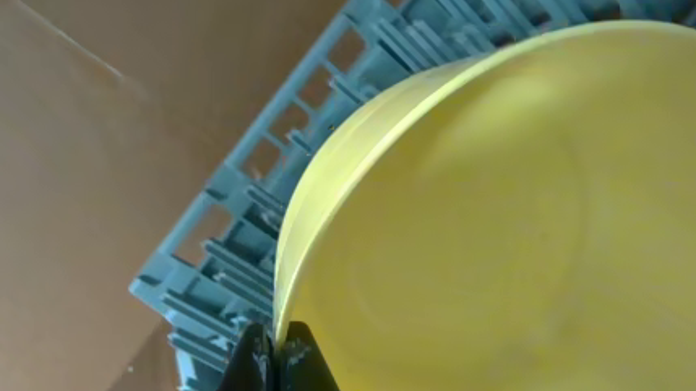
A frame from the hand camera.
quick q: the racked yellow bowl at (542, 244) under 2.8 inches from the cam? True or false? false
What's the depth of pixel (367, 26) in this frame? 17.7 inches
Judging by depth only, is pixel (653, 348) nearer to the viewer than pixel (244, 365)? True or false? false
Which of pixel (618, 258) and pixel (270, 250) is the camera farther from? pixel (270, 250)
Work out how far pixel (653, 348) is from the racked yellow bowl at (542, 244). 1.5 inches
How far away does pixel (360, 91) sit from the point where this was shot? 17.9 inches
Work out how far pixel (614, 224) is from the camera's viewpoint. 6.2 inches
